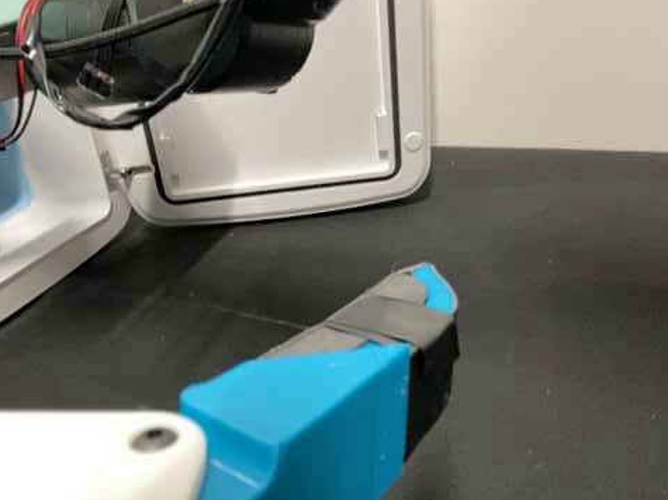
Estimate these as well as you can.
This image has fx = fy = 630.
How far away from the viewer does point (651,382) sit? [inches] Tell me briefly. Relative to the camera, point (651,382) sits at a depth of 13.2 in.
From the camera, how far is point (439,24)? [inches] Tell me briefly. Along the camera's viewing axis, point (439,24) is 25.0 in out.
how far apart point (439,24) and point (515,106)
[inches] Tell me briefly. A string stretched from point (439,24) to point (515,106) would measure 4.6 in.
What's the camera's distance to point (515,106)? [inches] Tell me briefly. Point (515,106) is at a depth of 25.8 in.
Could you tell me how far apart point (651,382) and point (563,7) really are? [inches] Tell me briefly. The 3D distance between point (651,382) and point (563,7) comes to 15.9 in.
